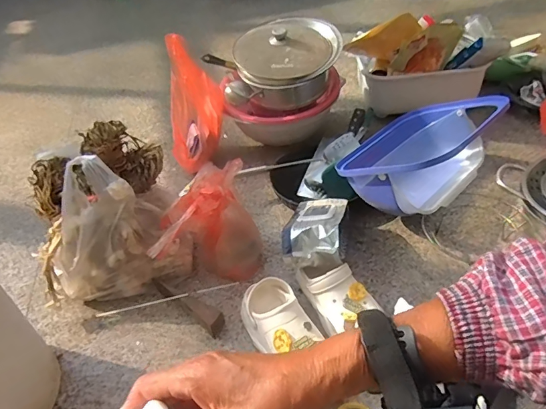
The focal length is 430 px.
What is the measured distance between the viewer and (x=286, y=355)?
30.4 cm

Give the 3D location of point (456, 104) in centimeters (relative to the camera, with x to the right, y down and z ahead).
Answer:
(47.8, -26.0, 111.0)

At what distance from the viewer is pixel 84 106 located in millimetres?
1722

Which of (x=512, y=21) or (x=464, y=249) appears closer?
(x=464, y=249)

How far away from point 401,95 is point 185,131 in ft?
2.303

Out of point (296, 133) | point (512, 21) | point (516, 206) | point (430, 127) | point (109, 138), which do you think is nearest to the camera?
point (109, 138)

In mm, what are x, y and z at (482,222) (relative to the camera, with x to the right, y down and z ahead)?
(496, 44, 1008)

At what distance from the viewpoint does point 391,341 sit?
28.3cm

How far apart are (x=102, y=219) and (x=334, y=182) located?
539 mm

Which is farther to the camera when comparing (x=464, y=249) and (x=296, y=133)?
(x=296, y=133)

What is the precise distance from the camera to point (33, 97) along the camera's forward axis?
6.028 ft

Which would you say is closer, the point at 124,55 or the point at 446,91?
the point at 446,91

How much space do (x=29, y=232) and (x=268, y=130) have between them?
73.7 centimetres

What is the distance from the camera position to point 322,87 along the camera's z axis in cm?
127.0

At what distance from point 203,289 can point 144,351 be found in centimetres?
16.9

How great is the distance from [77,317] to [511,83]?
148.4cm

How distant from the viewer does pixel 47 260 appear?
85.5 centimetres

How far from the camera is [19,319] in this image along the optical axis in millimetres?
748

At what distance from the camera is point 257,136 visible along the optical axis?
1354 millimetres

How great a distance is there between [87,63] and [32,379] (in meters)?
1.784

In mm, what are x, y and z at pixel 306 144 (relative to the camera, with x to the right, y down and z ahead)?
(108, -192, 1368)

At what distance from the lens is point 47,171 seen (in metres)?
0.924

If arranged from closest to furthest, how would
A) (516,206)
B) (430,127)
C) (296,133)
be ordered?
(516,206), (430,127), (296,133)
